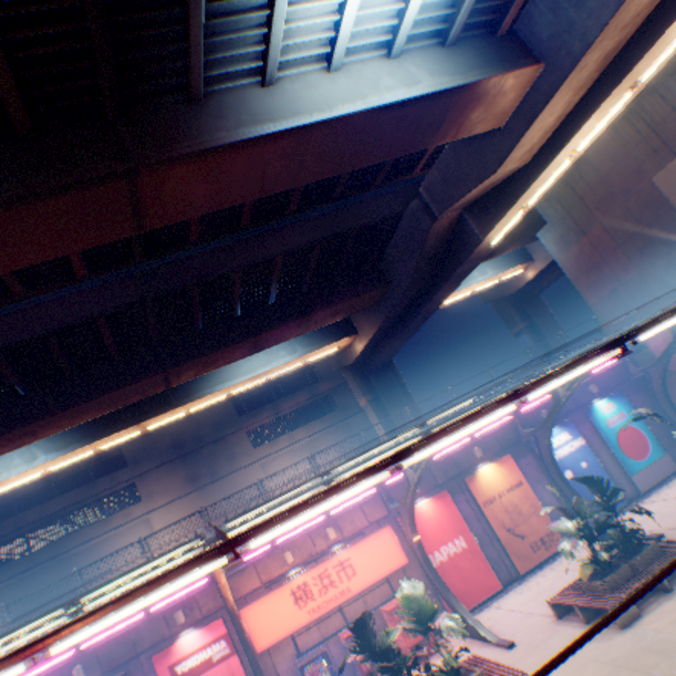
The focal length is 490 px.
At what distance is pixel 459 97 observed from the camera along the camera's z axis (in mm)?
13593

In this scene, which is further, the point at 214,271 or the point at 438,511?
the point at 438,511

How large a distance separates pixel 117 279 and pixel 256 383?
1153 cm

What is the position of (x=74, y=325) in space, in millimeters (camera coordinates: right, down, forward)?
(-8956, -425, 15755)

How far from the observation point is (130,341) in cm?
1903

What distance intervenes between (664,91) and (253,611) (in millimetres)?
25788

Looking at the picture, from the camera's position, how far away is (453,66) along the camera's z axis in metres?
13.4

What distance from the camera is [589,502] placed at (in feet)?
53.1

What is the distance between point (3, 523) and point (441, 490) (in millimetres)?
32039

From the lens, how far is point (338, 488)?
20.1 ft

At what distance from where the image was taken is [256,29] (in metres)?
10.4

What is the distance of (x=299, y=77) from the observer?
11.9m

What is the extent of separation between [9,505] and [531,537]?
3600 centimetres

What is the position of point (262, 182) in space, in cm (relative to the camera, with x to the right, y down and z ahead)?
(-193, -378, 1222)

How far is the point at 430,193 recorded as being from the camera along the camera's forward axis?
1967cm

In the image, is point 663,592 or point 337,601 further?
point 337,601

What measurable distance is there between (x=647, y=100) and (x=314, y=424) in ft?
99.4

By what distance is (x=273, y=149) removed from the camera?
37.4 feet

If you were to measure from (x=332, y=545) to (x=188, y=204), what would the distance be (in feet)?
45.7

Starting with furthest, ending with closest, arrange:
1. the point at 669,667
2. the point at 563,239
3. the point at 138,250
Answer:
the point at 563,239 → the point at 138,250 → the point at 669,667

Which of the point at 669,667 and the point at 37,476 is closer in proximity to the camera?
the point at 669,667

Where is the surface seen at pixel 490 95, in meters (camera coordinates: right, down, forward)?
(4.01, -6.51, 14.31)

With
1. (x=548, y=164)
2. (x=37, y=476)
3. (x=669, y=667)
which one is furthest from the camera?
(x=37, y=476)
